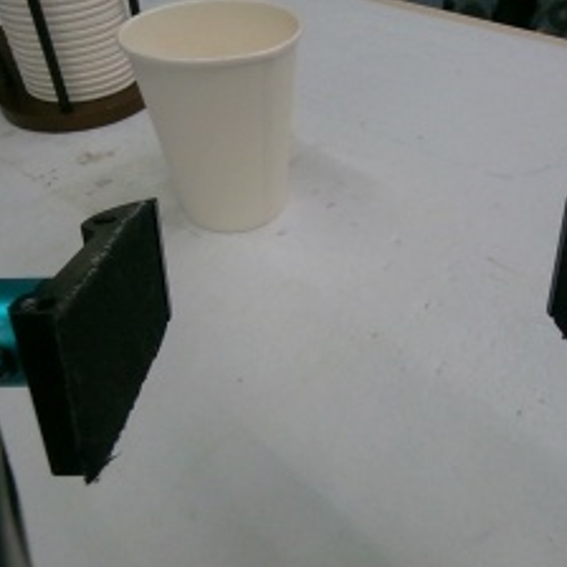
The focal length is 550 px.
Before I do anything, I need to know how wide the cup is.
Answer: 2.4 in.
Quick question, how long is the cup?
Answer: 4.1 in.
